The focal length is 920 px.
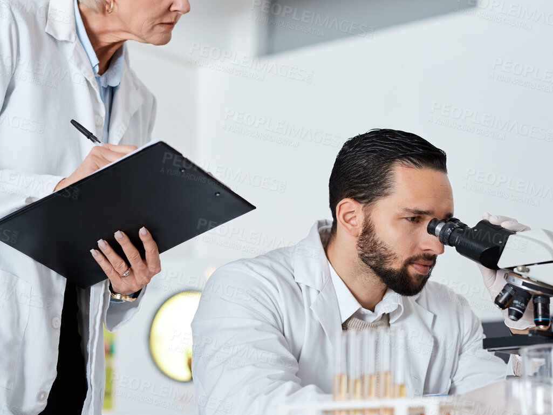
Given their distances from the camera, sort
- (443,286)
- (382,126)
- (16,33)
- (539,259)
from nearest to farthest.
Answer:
(539,259) → (16,33) → (443,286) → (382,126)

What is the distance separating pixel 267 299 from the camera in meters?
1.62

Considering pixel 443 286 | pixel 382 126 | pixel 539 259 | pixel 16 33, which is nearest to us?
pixel 539 259

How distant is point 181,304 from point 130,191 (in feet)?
8.85

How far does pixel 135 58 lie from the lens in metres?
4.20

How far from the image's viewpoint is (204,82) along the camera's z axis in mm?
4539

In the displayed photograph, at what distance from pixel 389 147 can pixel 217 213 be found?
1.60ft

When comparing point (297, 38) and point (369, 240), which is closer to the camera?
point (369, 240)

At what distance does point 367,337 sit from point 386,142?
33.3 inches

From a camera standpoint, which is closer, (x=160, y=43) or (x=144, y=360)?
(x=160, y=43)

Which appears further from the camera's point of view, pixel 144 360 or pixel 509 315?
pixel 144 360

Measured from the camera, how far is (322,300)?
1695 millimetres

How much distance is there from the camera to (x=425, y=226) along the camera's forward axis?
178 cm

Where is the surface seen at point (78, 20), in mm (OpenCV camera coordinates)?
(-374, -352, 1711)

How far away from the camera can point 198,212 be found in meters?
1.48

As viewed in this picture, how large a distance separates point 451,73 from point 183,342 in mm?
1619

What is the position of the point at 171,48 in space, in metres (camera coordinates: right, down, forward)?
(-0.50, -0.75, 4.32)

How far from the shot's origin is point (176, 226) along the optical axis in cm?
152

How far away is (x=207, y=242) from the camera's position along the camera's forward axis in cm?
435

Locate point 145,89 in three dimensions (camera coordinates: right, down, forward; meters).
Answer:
(-0.28, -0.25, 1.94)

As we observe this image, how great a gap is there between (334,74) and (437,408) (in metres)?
3.20

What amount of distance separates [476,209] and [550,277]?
2.29 meters

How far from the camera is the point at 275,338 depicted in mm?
1504
